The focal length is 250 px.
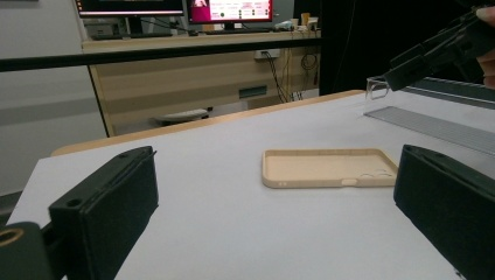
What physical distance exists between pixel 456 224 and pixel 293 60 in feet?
5.963

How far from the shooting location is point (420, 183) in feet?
0.269

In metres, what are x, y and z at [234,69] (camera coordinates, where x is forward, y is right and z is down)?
(1.598, -0.082, -0.445)

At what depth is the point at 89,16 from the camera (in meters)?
1.496

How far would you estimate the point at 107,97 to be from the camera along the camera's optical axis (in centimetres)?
133.1

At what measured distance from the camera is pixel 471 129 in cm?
39.3

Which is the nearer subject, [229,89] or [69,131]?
[69,131]

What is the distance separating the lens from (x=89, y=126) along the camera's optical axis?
1317 mm

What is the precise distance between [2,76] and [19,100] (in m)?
0.108

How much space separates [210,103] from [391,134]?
1305 mm

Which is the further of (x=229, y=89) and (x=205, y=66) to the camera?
(x=229, y=89)

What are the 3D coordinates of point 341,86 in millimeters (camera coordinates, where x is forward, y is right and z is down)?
(1580, 582, -332)

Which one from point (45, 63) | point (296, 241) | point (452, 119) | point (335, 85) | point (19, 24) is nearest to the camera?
point (296, 241)

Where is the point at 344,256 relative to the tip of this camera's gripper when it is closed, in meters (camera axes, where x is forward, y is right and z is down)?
(0.092, 0.069, 0.088)

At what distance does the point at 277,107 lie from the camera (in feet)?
2.143

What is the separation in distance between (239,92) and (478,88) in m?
1.358

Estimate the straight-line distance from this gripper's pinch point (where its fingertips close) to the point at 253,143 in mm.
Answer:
299

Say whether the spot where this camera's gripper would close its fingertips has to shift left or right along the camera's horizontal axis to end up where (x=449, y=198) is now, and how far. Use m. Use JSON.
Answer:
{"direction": "right", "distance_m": 0.048}

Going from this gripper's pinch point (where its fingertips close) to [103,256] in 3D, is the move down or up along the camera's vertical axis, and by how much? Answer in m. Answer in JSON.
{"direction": "down", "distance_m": 0.022}

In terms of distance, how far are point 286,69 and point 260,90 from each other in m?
0.239

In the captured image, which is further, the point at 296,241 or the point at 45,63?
the point at 45,63

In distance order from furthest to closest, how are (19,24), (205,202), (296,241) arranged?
(19,24)
(205,202)
(296,241)

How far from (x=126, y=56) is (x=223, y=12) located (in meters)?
1.005

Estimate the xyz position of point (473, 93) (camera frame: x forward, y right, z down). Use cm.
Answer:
(41.5, 37.1, -7.6)

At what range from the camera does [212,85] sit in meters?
1.574

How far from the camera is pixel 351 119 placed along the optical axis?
1.630 ft

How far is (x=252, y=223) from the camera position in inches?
9.65
